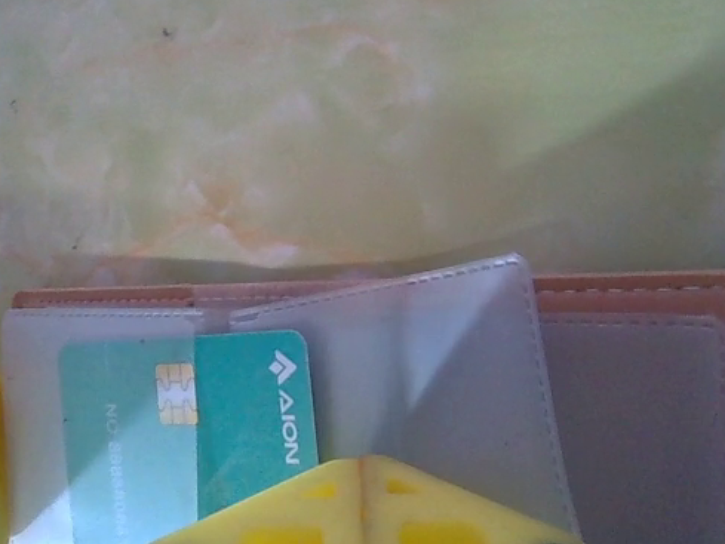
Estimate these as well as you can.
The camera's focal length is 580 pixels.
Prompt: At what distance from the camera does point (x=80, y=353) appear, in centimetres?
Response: 11.5 cm

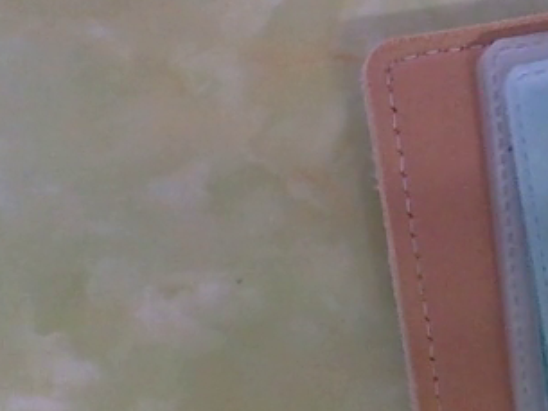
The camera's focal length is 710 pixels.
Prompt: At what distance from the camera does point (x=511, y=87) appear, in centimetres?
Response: 9.2 cm

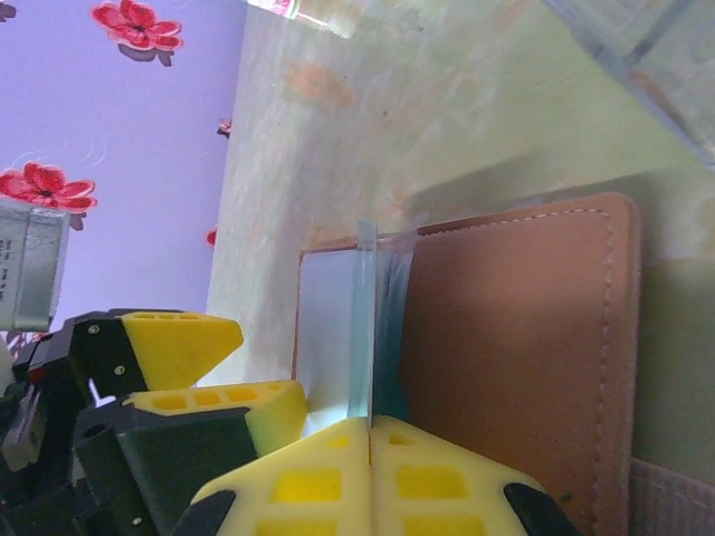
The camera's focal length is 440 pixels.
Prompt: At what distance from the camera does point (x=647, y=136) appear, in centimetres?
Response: 7.2 cm

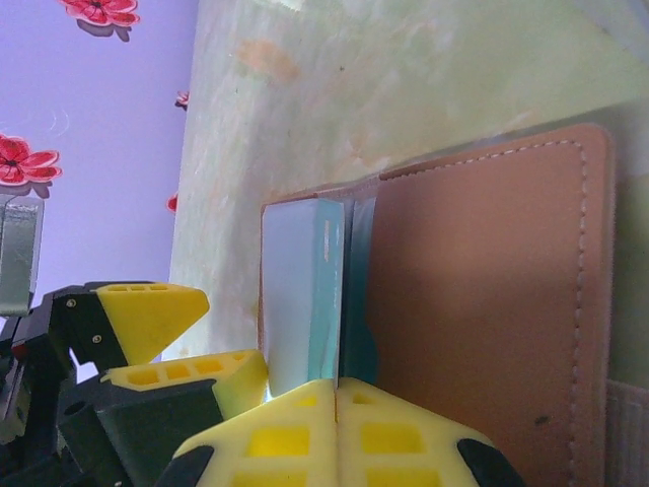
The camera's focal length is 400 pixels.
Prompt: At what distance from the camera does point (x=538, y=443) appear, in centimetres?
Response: 7.0 cm

